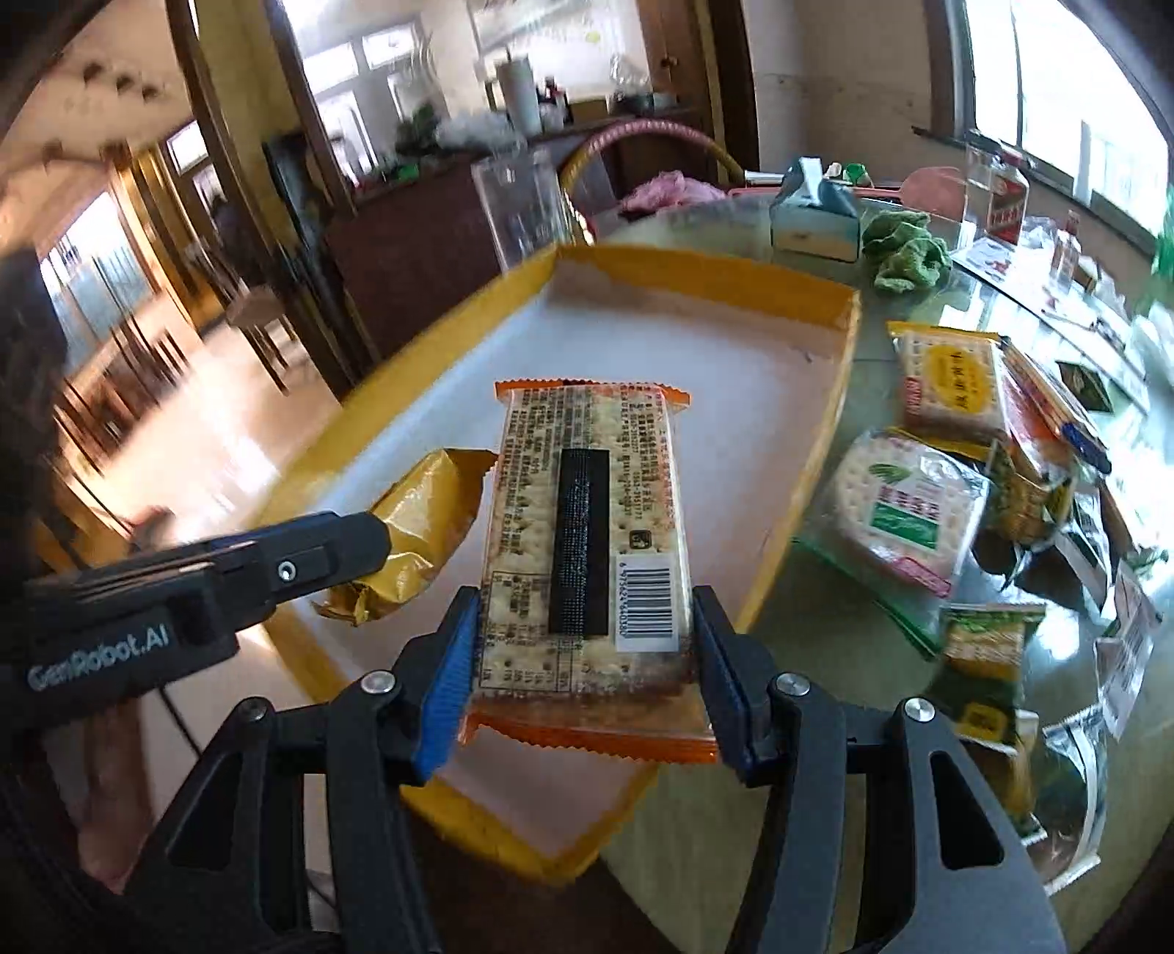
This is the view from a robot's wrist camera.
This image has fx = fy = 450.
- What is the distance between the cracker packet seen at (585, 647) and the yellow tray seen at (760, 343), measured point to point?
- About 22.4 cm.
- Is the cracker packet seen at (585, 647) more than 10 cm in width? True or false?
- False.
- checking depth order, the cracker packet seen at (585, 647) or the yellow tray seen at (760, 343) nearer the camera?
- The cracker packet is in front.
